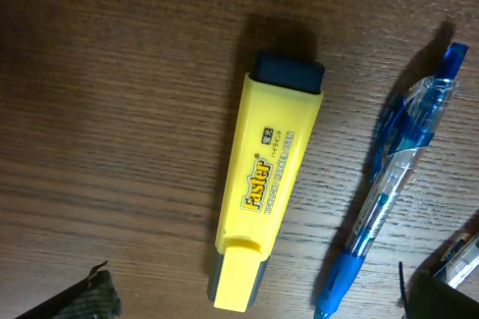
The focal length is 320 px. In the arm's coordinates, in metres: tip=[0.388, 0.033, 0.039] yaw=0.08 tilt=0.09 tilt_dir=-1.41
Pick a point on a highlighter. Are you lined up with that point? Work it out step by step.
Highlighter: at (266, 177)
Where the gripper would land: (262, 216)
Error right in the picture: about 0.001 m
Error up in the picture: about 0.018 m
Picture right, in the arm's axes = (cos(yaw), sin(yaw)) = (cos(0.08), sin(0.08)) = (0.997, 0.080)
Picture up, in the arm's axes = (-sin(yaw), cos(yaw)) = (-0.080, 0.997)
Move = error right * picture right + error up * picture up = 0.001 * (0.997, 0.080) + 0.018 * (-0.080, 0.997) = (0.000, 0.018) m
Goal = tip + move = (0.388, 0.033) + (0.000, 0.018) = (0.388, 0.051) m
Distance to move = sqrt(0.000^2 + 0.018^2) = 0.018 m
Lined up (within 0.02 m)? 0.018 < 0.02, so yes
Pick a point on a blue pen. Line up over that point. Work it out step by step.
Blue pen: at (383, 191)
Where the gripper would land: (262, 216)
Error right in the picture: about 0.047 m
Error up in the picture: about 0.009 m
Picture right, in the arm's axes = (cos(yaw), sin(yaw)) = (cos(0.08), sin(0.08)) = (0.997, 0.080)
Picture up, in the arm's axes = (-sin(yaw), cos(yaw)) = (-0.080, 0.997)
Move = error right * picture right + error up * picture up = 0.047 * (0.997, 0.080) + 0.009 * (-0.080, 0.997) = (0.046, 0.013) m
Goal = tip + move = (0.388, 0.033) + (0.046, 0.013) = (0.434, 0.046) m
Distance to move = sqrt(0.046^2 + 0.013^2) = 0.048 m
Already lined up (within 0.02 m)? 0.048 >= 0.02, so no
